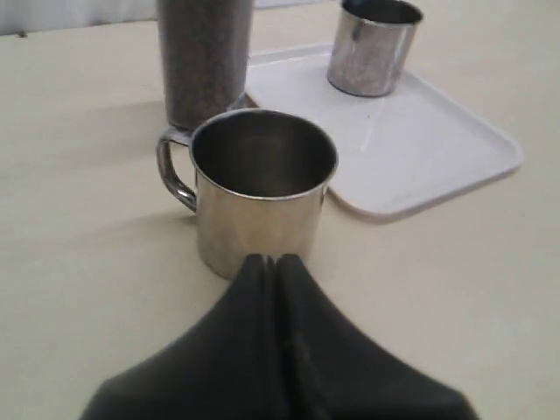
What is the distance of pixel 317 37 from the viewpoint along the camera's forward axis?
1.788ft

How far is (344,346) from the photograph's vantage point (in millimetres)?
72

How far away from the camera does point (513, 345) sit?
24.9 cm

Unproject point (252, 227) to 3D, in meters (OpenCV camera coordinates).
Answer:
(-0.013, 0.020, 0.223)

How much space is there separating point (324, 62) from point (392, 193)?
21.8 cm

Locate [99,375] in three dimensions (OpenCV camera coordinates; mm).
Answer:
(-88, 92, 215)

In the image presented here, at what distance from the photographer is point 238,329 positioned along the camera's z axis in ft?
0.25

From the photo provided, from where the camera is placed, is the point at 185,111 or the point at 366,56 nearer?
the point at 185,111

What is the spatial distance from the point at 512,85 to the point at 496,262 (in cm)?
28.7

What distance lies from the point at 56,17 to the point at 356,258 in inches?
16.63

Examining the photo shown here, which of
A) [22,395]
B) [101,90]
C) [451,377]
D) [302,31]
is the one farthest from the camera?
[302,31]

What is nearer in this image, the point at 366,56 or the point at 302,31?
the point at 366,56

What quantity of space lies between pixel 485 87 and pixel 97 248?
0.43 meters

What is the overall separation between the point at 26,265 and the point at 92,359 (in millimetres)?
78

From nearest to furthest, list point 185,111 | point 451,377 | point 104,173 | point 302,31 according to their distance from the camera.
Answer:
1. point 451,377
2. point 104,173
3. point 185,111
4. point 302,31

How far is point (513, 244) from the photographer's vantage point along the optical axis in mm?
307

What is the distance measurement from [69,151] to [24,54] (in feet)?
0.58

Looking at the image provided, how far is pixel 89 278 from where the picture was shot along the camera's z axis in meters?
0.26

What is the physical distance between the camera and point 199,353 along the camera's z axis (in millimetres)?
67

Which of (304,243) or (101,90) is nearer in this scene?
(304,243)

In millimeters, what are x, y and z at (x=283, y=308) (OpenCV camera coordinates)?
(1, 25, 91)

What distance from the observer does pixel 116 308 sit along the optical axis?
0.796ft

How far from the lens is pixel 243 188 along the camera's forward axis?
277mm
